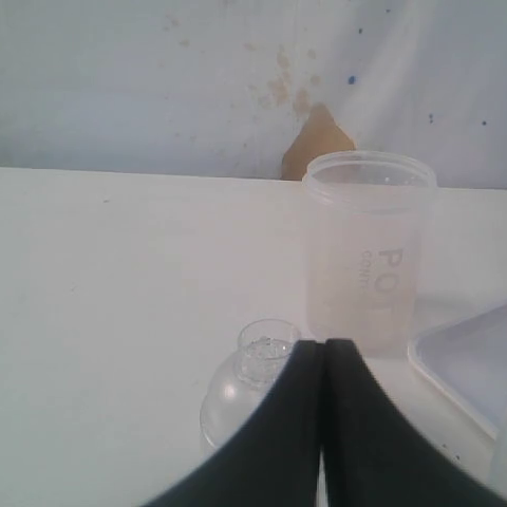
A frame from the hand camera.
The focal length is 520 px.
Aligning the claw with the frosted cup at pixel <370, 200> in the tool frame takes 4 cm to the right and 3 cm down.
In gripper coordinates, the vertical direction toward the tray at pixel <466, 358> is down.
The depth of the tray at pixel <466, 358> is 41 cm.
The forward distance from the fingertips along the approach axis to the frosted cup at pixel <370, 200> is 23 cm.
